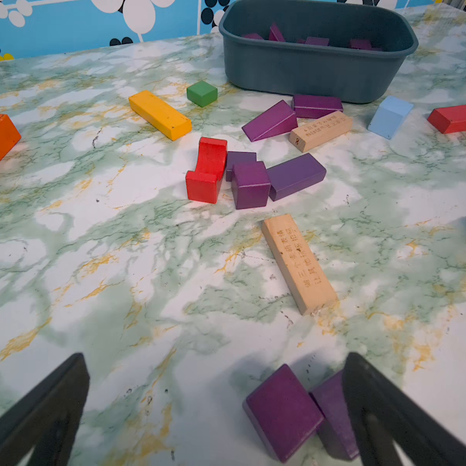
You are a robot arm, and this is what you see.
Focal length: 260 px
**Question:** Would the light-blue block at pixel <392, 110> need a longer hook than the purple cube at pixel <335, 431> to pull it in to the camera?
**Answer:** Yes

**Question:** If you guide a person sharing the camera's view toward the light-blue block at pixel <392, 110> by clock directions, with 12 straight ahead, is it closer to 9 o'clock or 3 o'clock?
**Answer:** 3 o'clock

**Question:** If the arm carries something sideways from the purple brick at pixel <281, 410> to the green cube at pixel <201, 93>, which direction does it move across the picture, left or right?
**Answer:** Left

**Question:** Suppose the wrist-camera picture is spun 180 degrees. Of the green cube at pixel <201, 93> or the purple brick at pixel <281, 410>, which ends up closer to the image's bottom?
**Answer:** The green cube

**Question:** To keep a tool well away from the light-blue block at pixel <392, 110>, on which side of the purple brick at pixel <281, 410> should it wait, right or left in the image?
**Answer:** Left

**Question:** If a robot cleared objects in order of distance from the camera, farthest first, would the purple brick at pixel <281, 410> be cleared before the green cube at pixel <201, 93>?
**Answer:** No

